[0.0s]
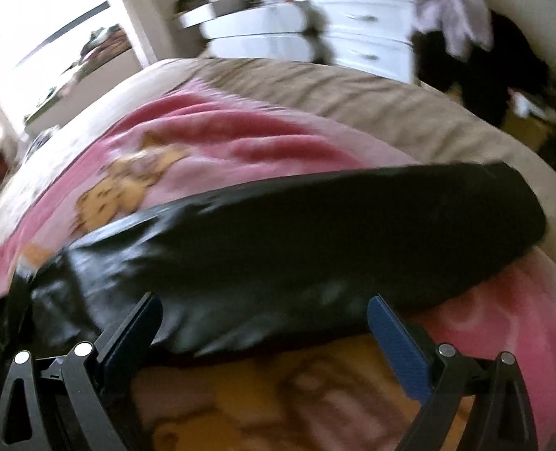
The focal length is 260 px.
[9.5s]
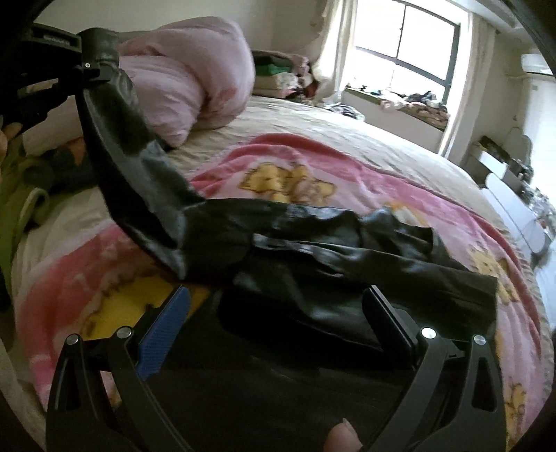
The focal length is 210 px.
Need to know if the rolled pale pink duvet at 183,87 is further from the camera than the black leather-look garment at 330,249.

Yes.

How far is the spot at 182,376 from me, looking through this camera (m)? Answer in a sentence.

From where the picture was taken, the spot at 182,376 is about 0.140 m away.

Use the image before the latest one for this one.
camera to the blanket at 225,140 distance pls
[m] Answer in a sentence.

The camera depth at the blanket at 225,140 is 0.299 m.

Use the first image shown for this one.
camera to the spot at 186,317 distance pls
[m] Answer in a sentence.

The camera is separated from the spot at 186,317 by 0.143 m.

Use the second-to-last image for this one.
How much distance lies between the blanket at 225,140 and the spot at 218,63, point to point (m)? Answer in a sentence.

A straight line from the blanket at 225,140 to the spot at 218,63 would be 0.530 m long.

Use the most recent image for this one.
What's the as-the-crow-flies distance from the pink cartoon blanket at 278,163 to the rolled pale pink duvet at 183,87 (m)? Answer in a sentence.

From the pink cartoon blanket at 278,163 to the rolled pale pink duvet at 183,87 it is 0.351 m.

